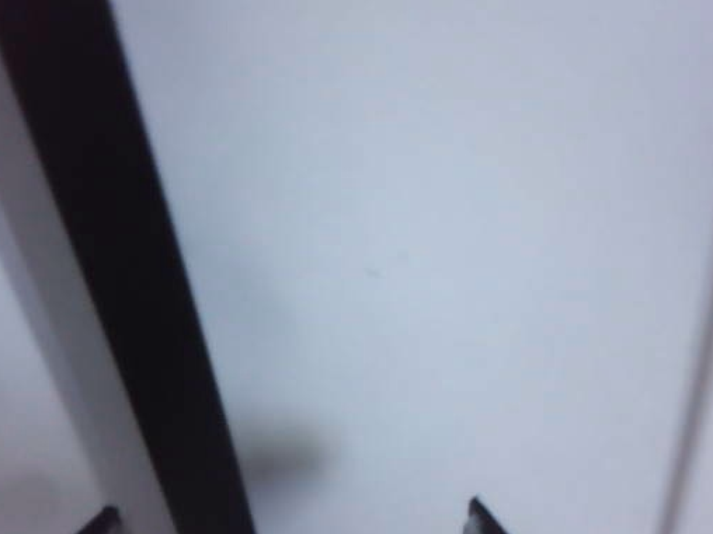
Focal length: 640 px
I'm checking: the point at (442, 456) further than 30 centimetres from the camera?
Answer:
no
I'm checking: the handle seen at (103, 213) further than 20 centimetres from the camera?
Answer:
no
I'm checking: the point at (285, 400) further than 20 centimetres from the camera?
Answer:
no
